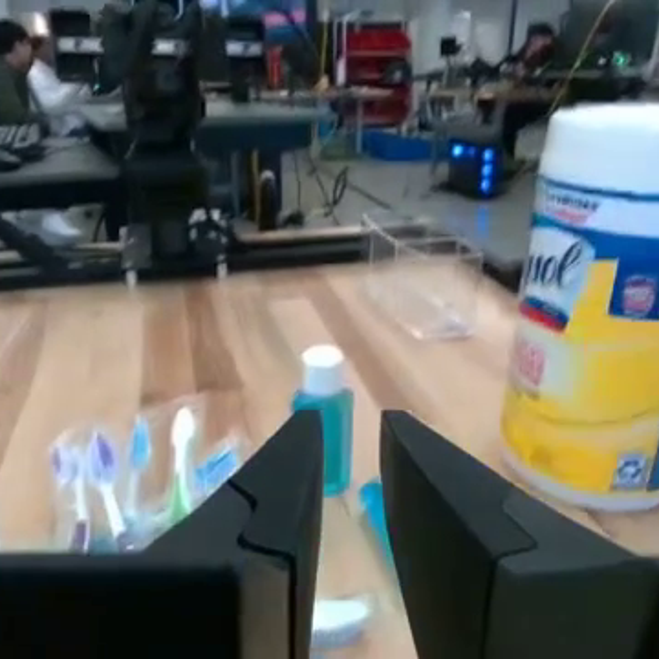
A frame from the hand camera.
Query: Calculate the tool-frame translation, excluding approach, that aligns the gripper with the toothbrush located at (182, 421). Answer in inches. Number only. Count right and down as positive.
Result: [-3.1, 4.6]
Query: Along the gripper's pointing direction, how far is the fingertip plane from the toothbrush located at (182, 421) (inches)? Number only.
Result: 8.3
